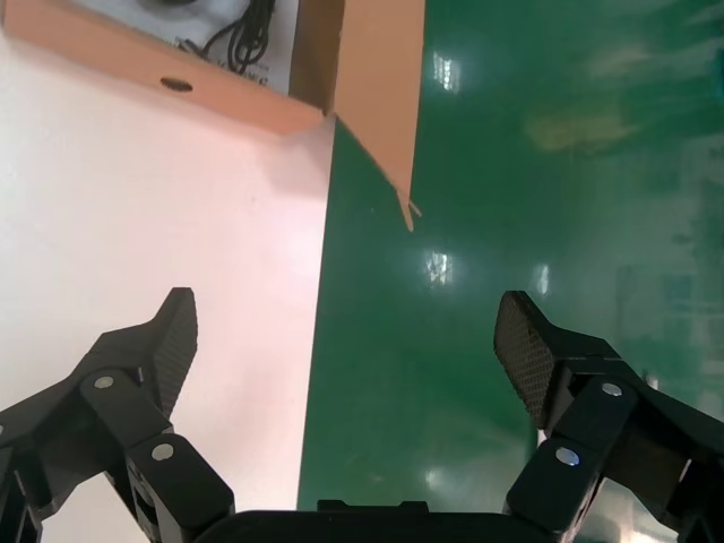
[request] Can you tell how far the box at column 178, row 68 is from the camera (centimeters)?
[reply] 25.4 centimeters.
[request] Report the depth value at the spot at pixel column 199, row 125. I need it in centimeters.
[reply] 29.3 centimeters.
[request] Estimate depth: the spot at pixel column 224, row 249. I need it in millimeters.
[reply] 302 millimeters.
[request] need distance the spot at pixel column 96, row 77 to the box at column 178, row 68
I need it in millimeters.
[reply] 49 millimeters.
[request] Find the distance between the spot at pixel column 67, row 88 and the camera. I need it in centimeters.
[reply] 25.1 centimeters.
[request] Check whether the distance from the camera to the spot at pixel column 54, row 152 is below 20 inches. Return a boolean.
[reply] True
